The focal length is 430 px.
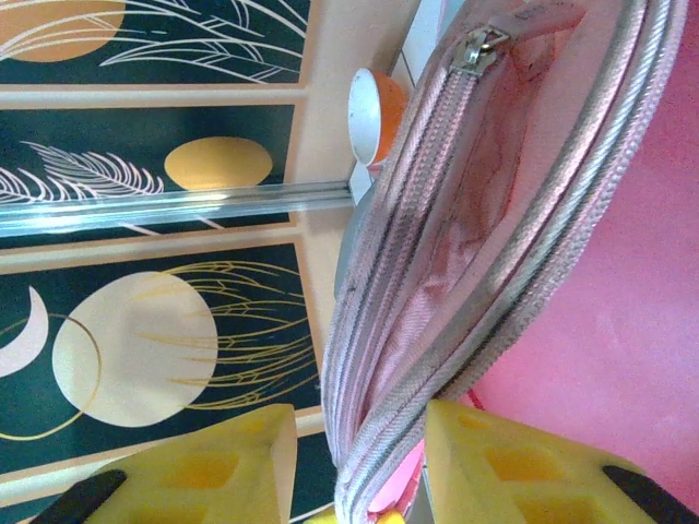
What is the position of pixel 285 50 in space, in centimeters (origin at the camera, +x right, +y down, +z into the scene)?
(-8.2, -27.8, 55.2)

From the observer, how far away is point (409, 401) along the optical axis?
9.4 centimetres

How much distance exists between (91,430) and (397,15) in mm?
727

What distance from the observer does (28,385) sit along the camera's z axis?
0.65 meters

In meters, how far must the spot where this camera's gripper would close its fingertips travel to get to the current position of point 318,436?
0.68

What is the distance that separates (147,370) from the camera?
0.70m

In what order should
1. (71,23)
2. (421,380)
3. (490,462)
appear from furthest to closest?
(71,23), (421,380), (490,462)

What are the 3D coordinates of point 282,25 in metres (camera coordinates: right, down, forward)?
(-0.081, -0.291, 0.517)

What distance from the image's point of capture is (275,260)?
0.82 metres

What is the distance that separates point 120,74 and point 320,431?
59.8 cm

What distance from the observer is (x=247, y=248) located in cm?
81.5

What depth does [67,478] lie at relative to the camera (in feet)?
2.04

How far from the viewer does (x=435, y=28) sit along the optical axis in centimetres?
45.7

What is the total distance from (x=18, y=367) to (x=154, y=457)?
770 millimetres

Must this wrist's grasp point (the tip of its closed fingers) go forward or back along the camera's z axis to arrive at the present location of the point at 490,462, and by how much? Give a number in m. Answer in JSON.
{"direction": "back", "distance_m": 0.026}

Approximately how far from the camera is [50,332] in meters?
0.69

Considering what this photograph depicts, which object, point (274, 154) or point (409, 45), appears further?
point (274, 154)

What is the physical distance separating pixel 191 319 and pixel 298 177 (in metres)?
0.33

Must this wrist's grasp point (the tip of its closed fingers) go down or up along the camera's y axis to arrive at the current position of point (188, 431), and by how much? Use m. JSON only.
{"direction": "down", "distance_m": 0.227}

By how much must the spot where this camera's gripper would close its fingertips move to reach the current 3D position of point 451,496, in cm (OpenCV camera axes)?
(1.5, 0.3, -2.3)

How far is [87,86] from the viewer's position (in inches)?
21.11

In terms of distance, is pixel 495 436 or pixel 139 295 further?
pixel 139 295

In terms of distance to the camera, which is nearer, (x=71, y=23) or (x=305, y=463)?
(x=71, y=23)

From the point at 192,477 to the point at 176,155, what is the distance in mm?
704

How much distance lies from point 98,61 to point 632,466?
24.54 inches

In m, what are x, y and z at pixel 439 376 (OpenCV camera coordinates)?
(0.019, 0.023, 0.091)

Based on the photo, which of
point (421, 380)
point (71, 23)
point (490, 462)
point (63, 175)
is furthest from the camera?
point (63, 175)
